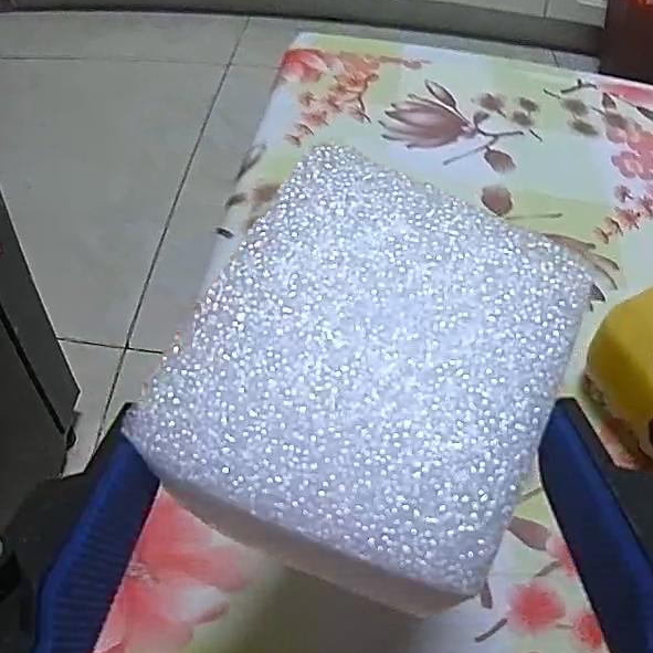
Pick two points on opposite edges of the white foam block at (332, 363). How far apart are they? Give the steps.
Real span ≈ 6.0 cm
Edge pixels: (199, 305), (536, 453)
Span in the image = √((536 - 199)² + (453 - 305)²) = 368 px
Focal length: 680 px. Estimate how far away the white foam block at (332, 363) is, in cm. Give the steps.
Distance = focal length × real span / span in the image = 680 × 6.0 / 368 = 11.1 cm
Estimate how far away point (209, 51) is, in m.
1.54
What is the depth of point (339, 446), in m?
0.10
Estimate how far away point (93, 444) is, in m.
0.85
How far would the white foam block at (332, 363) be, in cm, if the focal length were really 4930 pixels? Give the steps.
Distance = focal length × real span / span in the image = 4930 × 6.0 / 368 = 80.4 cm
